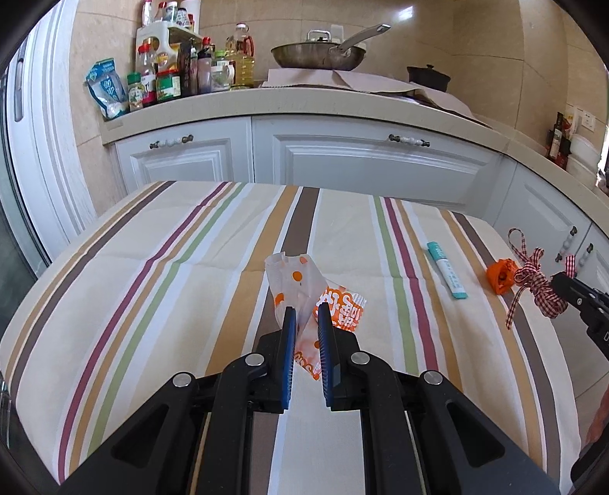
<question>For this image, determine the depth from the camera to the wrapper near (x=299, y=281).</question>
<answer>11.5 centimetres</answer>
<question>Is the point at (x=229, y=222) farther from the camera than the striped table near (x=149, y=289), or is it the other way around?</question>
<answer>the point at (x=229, y=222)</answer>
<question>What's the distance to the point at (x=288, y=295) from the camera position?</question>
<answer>11.3 centimetres</answer>
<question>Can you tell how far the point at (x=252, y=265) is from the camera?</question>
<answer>25.5 centimetres</answer>
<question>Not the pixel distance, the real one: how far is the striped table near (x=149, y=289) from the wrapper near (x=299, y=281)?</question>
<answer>19.9 centimetres</answer>
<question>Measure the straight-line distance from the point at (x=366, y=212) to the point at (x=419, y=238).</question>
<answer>9.3 centimetres</answer>
